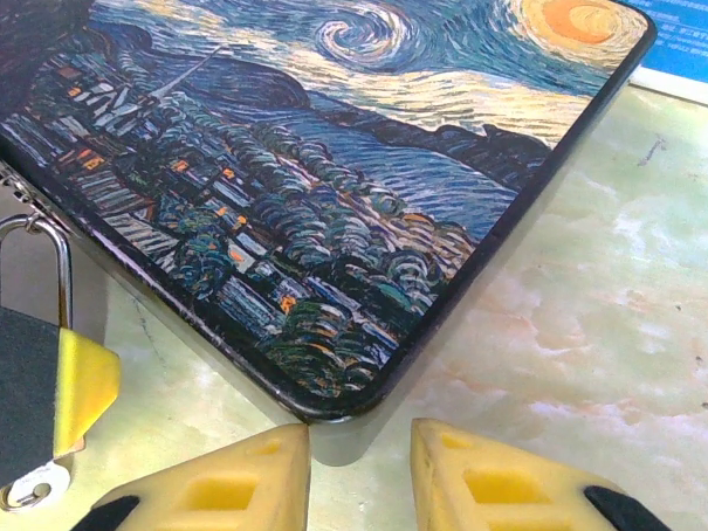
Distance between the point at (75, 423) and the shackle at (27, 266) please
Round it.
0.11 metres.
What's the camera's distance to the point at (490, 45)? Round it.
0.15 metres.
quick q: the point at (499, 234) farther from cam than the shackle at (27, 266)?
No.
Need the farther of the point at (277, 135) and the point at (379, 325) from the camera.
The point at (277, 135).
